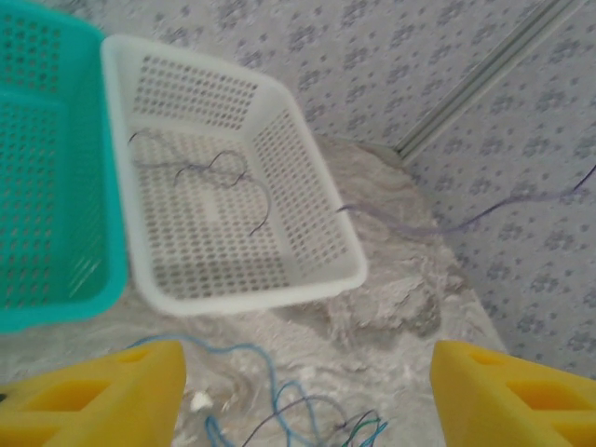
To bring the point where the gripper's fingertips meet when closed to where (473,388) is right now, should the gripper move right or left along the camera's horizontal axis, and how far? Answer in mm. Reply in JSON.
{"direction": "right", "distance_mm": 33}

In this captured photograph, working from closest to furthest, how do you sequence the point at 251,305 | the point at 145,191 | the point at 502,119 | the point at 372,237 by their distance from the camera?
1. the point at 251,305
2. the point at 145,191
3. the point at 372,237
4. the point at 502,119

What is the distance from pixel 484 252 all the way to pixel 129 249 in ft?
2.375

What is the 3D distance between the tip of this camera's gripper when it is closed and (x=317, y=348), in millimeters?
390

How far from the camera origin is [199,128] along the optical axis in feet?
1.796

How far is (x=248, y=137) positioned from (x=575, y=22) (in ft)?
2.034

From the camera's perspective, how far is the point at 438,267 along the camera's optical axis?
70.5cm

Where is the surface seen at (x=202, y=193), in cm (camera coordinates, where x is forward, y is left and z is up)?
(49.0, 13.4, 4.1)

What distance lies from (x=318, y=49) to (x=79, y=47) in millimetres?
335

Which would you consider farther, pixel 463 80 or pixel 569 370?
pixel 463 80

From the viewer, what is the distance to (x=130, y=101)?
0.472 m

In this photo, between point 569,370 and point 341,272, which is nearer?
point 341,272

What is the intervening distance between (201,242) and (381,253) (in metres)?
0.323

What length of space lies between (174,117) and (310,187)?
0.723 feet

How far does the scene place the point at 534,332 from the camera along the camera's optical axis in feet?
2.314

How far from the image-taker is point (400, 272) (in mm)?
637

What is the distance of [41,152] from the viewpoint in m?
0.408

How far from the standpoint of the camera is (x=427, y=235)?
74.8 centimetres

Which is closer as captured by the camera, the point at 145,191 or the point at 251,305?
the point at 251,305

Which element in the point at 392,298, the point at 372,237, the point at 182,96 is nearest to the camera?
the point at 182,96

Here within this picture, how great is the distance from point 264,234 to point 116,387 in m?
0.444

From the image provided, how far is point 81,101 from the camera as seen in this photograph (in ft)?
1.364

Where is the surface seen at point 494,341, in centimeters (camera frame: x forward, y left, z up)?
(67.1, -35.4, -21.7)

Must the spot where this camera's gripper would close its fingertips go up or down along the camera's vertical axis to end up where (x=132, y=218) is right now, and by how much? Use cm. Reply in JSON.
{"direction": "up", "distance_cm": 4.0}

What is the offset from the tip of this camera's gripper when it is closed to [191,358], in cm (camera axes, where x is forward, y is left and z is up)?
(28.3, 11.6, -10.4)

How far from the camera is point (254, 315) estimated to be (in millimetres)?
443

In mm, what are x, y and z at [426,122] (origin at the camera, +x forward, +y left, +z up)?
(854, -292, 238)
